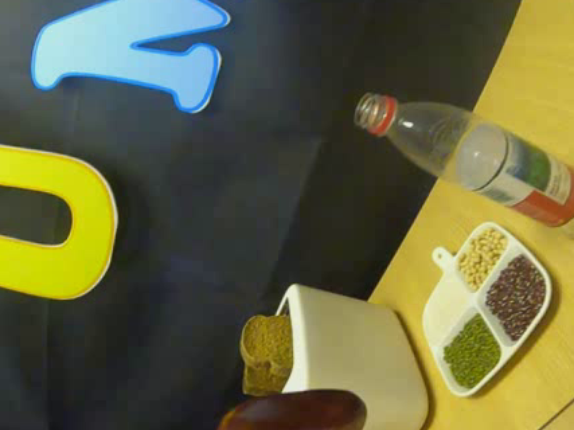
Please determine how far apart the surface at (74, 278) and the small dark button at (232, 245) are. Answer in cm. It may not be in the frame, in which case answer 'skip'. skip
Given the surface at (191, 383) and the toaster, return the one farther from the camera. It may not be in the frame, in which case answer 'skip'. surface at (191, 383)
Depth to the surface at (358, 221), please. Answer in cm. 63.7
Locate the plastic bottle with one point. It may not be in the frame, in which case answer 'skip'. (479, 161)
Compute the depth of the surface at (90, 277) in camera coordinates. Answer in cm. 67.4
